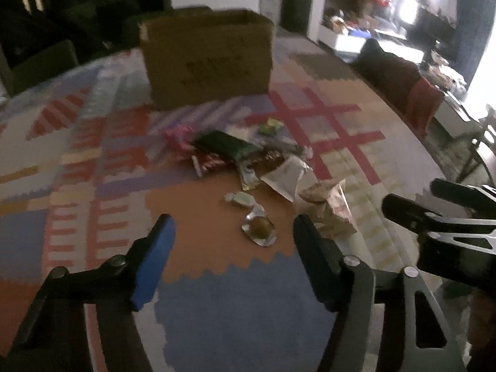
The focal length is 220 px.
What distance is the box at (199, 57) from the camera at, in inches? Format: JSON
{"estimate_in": 13.4}
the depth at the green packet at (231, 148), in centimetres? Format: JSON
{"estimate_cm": 30.3}
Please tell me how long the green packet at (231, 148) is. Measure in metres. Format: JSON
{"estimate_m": 0.082}
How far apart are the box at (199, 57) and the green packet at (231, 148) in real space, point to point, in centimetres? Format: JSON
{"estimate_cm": 17.0}
